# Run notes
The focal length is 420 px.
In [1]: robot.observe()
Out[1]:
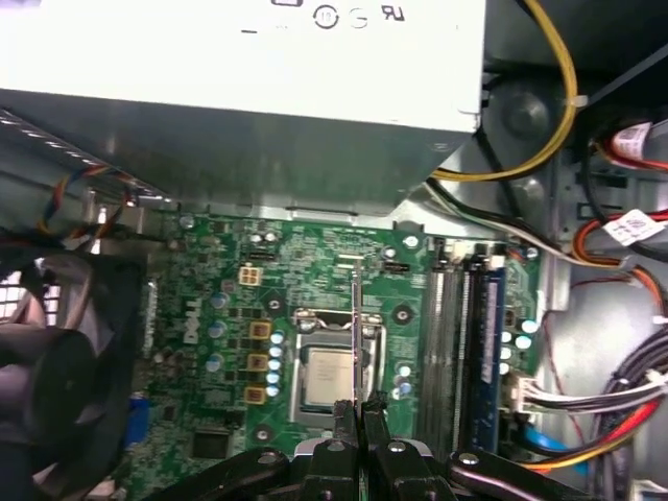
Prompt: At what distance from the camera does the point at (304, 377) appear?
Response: 23.4 centimeters.

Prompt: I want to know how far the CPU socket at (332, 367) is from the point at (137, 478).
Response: 12.8 centimeters.

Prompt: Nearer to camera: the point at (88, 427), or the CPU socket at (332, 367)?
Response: The point at (88, 427).

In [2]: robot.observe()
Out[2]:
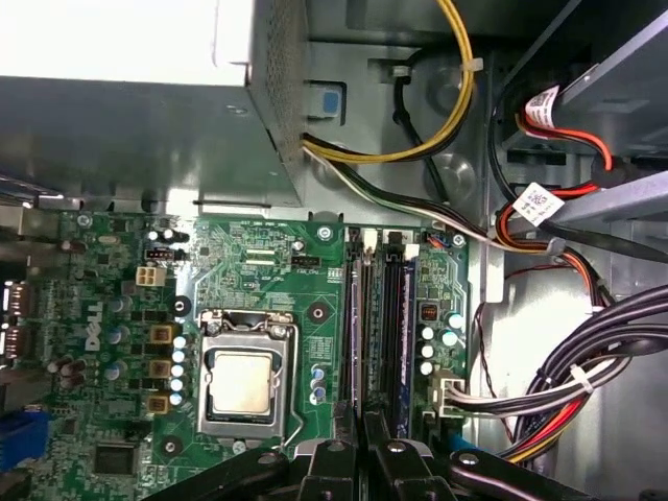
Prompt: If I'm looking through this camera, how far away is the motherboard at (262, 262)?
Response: 22.5 centimeters.

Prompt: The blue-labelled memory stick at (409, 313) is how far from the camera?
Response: 20.4 centimeters.

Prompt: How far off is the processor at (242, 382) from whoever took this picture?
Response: 21.6 centimeters.

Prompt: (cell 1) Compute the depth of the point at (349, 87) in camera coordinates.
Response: 10.4 centimeters.

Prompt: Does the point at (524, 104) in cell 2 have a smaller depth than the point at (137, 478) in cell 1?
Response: Yes.

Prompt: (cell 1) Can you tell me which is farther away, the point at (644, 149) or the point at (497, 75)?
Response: The point at (497, 75).

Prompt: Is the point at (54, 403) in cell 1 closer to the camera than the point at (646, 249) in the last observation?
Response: Yes.

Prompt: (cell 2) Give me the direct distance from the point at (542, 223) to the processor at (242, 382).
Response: 16.1 centimeters.

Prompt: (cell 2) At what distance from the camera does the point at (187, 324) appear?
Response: 22.2 centimeters.

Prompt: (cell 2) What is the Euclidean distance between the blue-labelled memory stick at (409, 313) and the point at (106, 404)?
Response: 16.9 centimeters.

